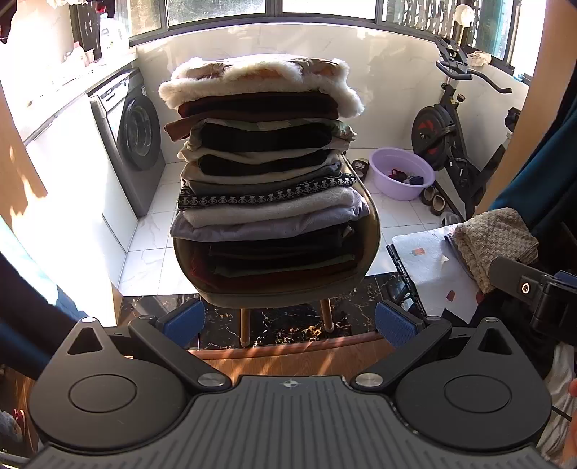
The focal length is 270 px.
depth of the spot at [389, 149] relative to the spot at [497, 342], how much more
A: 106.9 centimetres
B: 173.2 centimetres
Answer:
B: 173.2 centimetres
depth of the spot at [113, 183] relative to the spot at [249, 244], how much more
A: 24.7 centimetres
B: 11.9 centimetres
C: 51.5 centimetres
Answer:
C: 51.5 centimetres
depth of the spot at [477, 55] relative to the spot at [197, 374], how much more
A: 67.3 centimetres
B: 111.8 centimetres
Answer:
B: 111.8 centimetres
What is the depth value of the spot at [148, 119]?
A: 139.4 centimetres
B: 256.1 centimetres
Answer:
A: 139.4 centimetres
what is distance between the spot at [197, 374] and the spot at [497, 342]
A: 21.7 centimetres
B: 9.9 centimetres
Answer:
B: 9.9 centimetres
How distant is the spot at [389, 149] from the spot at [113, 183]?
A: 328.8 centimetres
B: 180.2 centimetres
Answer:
B: 180.2 centimetres
